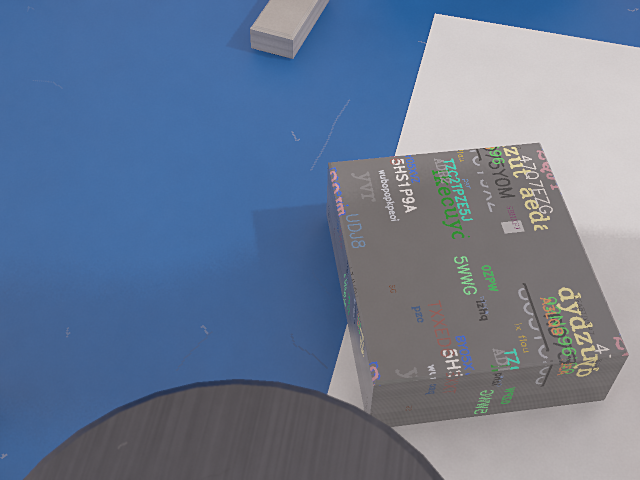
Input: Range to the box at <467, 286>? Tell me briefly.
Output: It's 0.257 m away.
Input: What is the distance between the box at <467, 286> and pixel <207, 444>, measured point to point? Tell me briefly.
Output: Approximately 0.153 m.
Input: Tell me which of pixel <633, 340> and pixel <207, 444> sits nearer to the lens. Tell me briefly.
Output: I'd say pixel <207, 444>.
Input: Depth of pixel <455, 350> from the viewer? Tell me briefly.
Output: About 0.244 m.
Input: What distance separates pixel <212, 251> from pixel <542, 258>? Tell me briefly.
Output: It comes to 0.109 m.
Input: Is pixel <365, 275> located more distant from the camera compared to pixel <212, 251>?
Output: no
